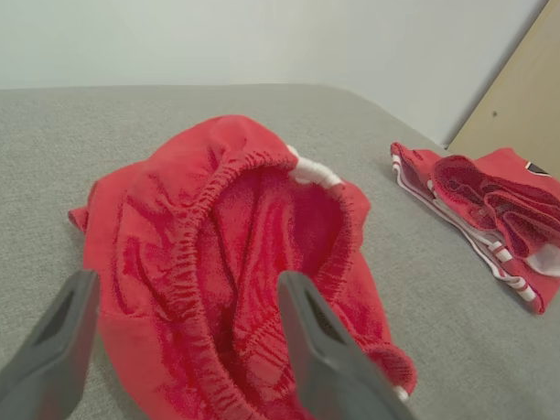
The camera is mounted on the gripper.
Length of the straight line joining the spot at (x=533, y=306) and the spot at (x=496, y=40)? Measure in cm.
About 108.7 cm, straight-line.
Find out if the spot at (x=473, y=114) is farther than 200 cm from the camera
nope
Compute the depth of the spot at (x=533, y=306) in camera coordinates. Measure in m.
It's 0.367 m away.
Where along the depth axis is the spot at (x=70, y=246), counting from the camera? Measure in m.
Roughly 0.222 m from the viewpoint.
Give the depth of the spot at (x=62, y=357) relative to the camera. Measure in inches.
2.8 in.
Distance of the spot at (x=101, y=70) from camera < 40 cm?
nope
